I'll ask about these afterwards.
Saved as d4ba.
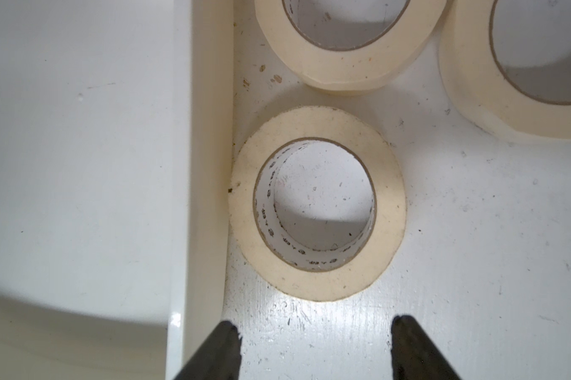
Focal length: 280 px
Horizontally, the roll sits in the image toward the right.
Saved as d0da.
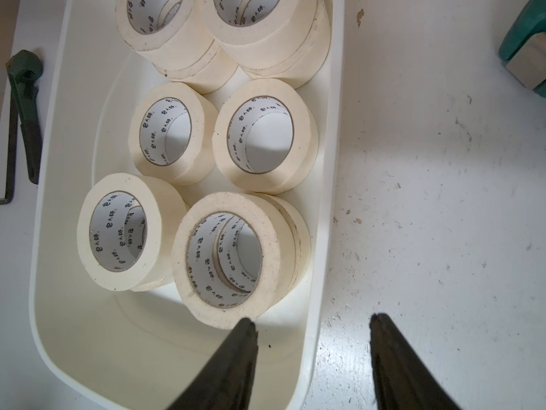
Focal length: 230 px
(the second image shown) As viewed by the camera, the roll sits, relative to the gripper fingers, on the left.
